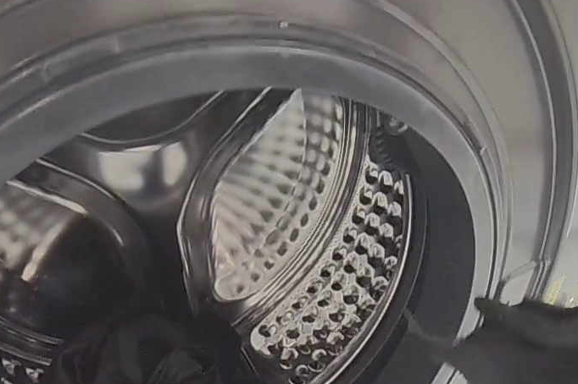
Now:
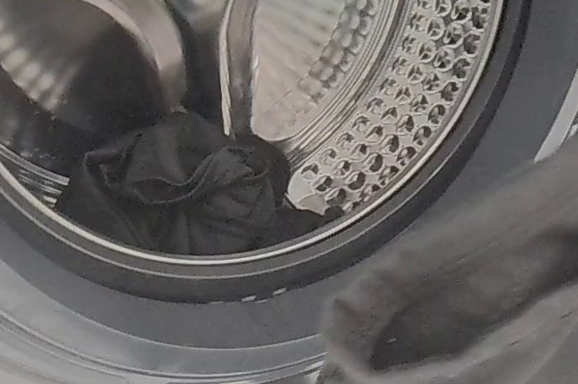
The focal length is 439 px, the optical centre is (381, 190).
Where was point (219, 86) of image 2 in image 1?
[181, 262]
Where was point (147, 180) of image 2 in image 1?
out of view
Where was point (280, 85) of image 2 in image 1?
[237, 250]
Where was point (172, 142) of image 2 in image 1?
[133, 348]
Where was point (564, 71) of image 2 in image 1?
[454, 319]
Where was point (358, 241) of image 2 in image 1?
out of view
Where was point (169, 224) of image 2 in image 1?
out of view
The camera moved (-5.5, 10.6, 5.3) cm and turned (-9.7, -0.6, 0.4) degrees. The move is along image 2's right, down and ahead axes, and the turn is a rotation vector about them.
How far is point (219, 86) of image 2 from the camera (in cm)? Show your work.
Match in image 1: (181, 262)
Lens distortion: too large to triangulate
Depth ≈ 40.5 cm
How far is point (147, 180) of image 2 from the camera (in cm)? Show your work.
Match in image 1: out of view, so can't triangulate
Depth ≈ 26.5 cm
